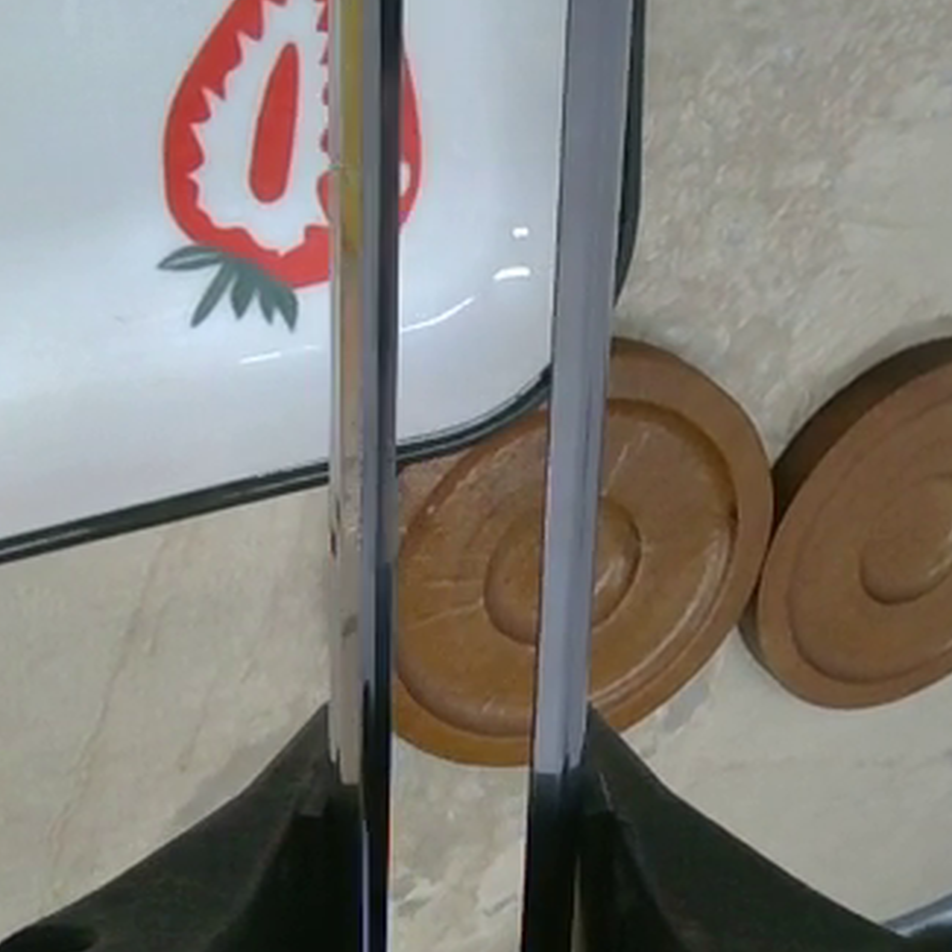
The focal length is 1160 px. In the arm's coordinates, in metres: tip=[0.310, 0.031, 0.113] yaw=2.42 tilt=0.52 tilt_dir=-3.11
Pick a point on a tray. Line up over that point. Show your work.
Tray: pixel (33, 268)
Going straight down, the gripper lands at: (285, 471)
Error right in the image ≈ -0.038 m
Error up in the image ≈ 0.040 m
Image right, in the arm's axes = (cos(yaw), sin(yaw)) = (cos(2.42), sin(2.42)) = (-0.751, 0.661)
Image up, in the arm's axes = (-sin(yaw), cos(yaw)) = (-0.661, -0.751)
Move = error right × image right + error up × image up = -0.038 × (-0.751, 0.661) + 0.040 × (-0.661, -0.751) = (0.002, -0.055) m
New position = tip + move = (0.310, 0.031) + (0.002, -0.055) = (0.312, -0.024) m
Length of the move = √(0.002² + (-0.055)²) = 0.055 m
Lined up to begin with (within 0.02 m)? 0.055 ≥ 0.02, so no
